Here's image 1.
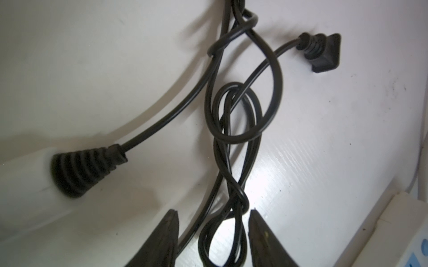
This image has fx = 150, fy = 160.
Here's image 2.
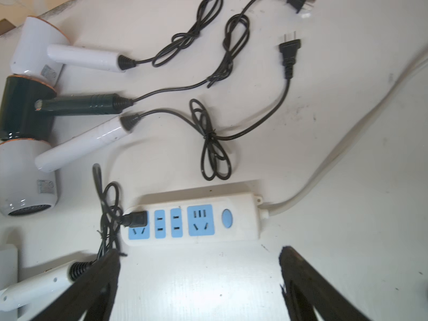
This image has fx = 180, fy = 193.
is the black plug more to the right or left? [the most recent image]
left
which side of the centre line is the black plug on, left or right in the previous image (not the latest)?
right
